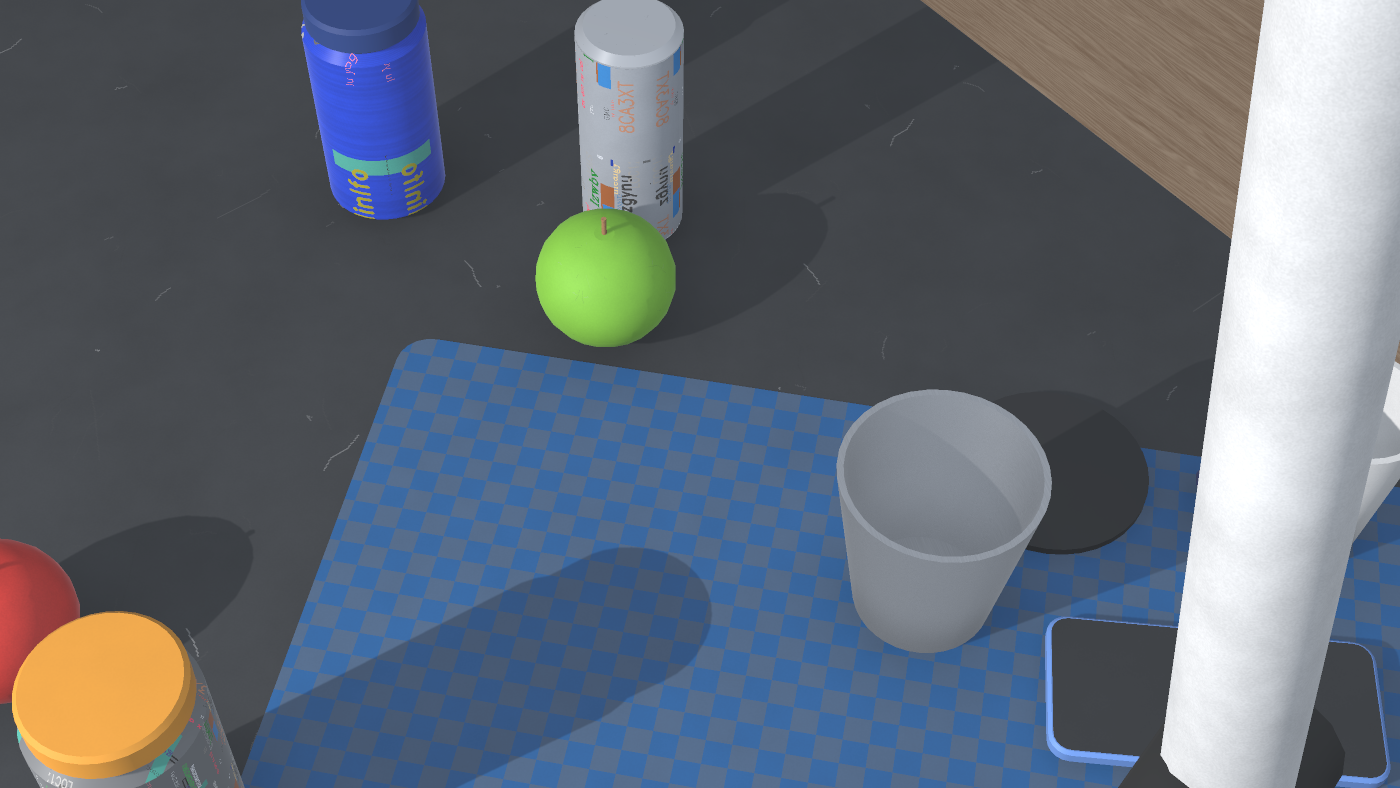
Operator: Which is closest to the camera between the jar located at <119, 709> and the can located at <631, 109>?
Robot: the jar
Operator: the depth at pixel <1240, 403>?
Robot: 50.0 centimetres
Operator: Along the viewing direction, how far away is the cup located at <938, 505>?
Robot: 88.9 centimetres
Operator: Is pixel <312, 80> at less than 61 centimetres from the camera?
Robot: nope
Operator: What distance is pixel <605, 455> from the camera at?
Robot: 93.7 centimetres
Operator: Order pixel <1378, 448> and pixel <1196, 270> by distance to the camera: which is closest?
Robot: pixel <1378, 448>
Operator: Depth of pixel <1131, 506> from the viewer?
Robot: 91.8 centimetres
